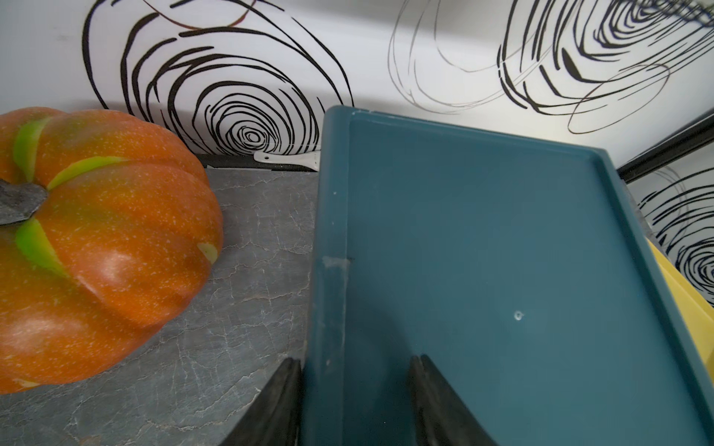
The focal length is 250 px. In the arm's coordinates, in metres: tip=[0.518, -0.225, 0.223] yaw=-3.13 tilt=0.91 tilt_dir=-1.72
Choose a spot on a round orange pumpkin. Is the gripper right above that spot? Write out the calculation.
Round orange pumpkin: pixel (105, 264)
Going straight down, the gripper lands at: (352, 366)
Offset right in the picture ≈ -0.156 m
Offset up in the picture ≈ 0.056 m
Picture right, in the arm's axes = (cos(yaw), sin(yaw)) = (cos(-3.13), sin(-3.13)) = (-1.000, -0.012)
Picture up, in the arm's axes = (-sin(yaw), cos(yaw)) = (0.012, -1.000)
Move = offset right · picture right + offset up · picture up = -0.156 · (-1.000, -0.012) + 0.056 · (0.012, -1.000) = (0.157, -0.054) m
Goal = tip + move = (0.518, -0.225) + (0.157, -0.054) = (0.675, -0.279) m
Distance to move = √(0.157² + (-0.054)²) = 0.166 m
Lined up (within 0.02 m)? 0.166 ≥ 0.02, so no
